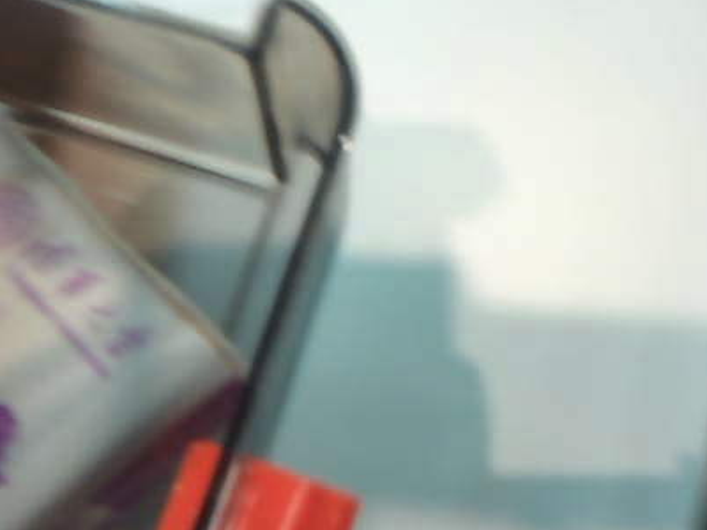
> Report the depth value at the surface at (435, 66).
26.2 centimetres.
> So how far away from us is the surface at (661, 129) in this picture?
25.2 centimetres.
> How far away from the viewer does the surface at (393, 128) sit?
25.5 centimetres.
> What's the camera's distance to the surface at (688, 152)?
24.9 centimetres.
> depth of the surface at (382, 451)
22.4 centimetres.
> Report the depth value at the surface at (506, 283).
23.8 centimetres.
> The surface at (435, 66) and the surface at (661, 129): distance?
7.2 centimetres.
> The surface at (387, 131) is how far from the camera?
25.5 centimetres.
